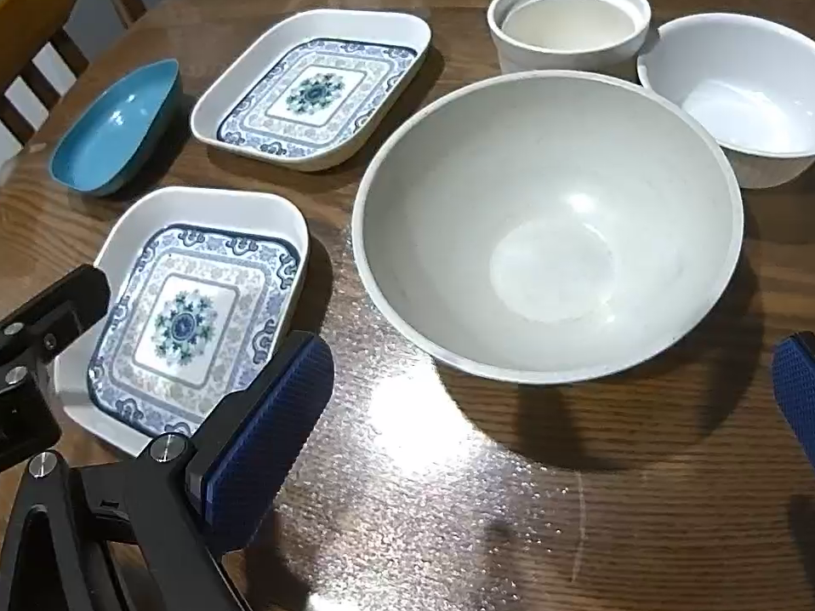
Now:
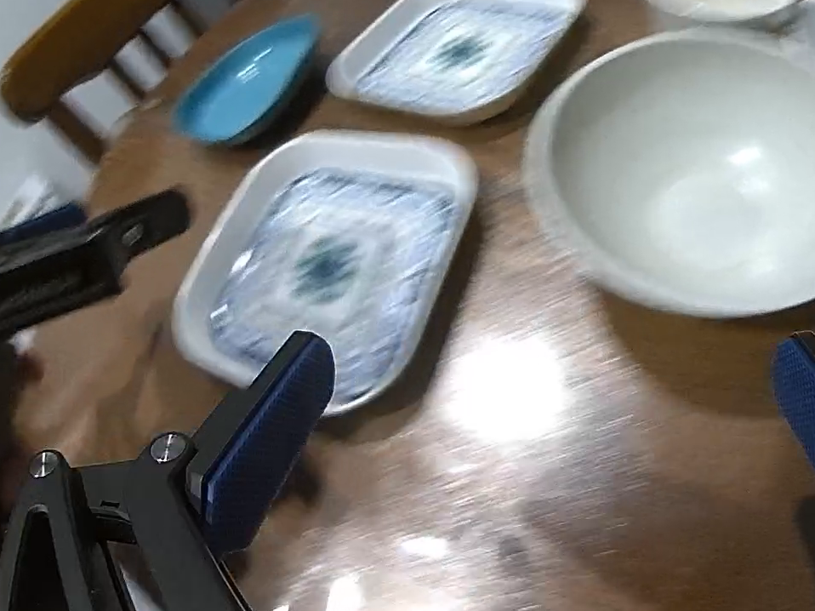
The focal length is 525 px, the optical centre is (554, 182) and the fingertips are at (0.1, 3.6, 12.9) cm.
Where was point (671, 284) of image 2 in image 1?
[504, 343]
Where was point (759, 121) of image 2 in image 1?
[604, 159]
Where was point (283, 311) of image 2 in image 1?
[149, 368]
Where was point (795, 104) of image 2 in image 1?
[641, 139]
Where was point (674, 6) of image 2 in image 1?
[522, 40]
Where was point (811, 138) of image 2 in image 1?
[659, 174]
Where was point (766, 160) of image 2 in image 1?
[613, 199]
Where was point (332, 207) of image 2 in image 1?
[187, 262]
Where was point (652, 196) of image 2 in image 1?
[493, 243]
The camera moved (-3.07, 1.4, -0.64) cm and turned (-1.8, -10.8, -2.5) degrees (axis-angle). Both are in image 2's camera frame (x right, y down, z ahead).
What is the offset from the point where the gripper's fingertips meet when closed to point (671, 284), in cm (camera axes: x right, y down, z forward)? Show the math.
Same point in image 1: (504, 343)
Lens distortion: too large to triangulate
Estimated depth ≈ 21.4 cm
Right of the camera ≈ 4.9 cm
Down from the camera ≈ 4.3 cm
Offset = (right, down, depth) - fingertips = (4.9, 4.3, 21.4) - (0.1, 3.6, 12.9) = (4.8, 0.7, 8.5) cm
Between the fingers? no
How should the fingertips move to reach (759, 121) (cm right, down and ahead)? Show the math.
Same point in image 1: (604, 159)
Lens distortion: too large to triangulate
Estimated depth ≈ 23.9 cm
Right of the camera ≈ 9.9 cm
Down from the camera ≈ -3.0 cm
Offset = (right, down, depth) - fingertips = (9.9, -3.0, 23.9) - (0.1, 3.6, 12.9) = (9.8, -6.6, 11.0) cm
Between the fingers? no
